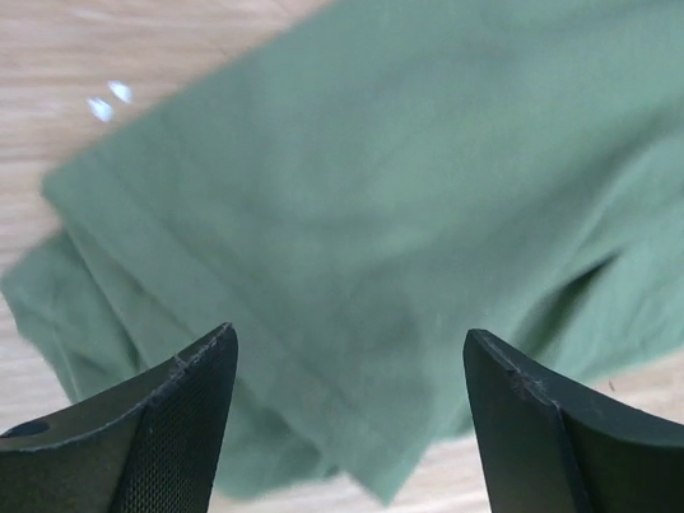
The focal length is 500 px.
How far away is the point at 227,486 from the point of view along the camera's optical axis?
0.697ft

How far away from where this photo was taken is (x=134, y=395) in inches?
3.65

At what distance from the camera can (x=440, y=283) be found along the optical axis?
0.228m

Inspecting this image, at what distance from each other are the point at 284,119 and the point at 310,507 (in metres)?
0.170

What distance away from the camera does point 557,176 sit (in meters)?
0.238

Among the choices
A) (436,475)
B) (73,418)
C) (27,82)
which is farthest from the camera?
(436,475)

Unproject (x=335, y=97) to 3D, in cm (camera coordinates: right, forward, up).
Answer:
(-0.2, 21.8, 6.8)

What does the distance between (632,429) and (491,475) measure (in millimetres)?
60

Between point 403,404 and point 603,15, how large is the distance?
211 millimetres

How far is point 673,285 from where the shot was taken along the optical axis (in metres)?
0.231

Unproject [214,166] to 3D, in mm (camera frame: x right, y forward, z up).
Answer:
(-52, 210, 37)

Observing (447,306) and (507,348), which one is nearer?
(507,348)

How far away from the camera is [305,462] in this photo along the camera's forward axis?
21.8 centimetres

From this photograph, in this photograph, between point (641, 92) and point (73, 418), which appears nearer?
point (73, 418)

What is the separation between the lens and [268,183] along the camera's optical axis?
21.4 centimetres

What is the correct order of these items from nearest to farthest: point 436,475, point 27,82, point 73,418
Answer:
point 73,418
point 27,82
point 436,475

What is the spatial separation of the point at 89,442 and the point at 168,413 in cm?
2.7

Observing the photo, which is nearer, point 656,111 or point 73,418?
point 73,418

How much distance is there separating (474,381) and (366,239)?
9.7 centimetres

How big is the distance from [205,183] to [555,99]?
0.167m

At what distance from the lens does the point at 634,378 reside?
250 mm

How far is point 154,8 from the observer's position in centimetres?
20.5

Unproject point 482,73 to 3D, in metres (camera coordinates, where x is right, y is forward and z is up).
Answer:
(0.065, 0.230, 0.085)
